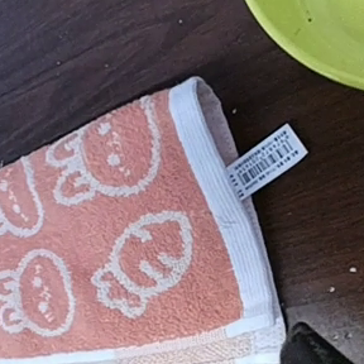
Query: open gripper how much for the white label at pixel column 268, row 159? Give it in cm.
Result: 1.6 centimeters.
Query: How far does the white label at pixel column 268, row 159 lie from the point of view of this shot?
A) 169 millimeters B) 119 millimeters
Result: A
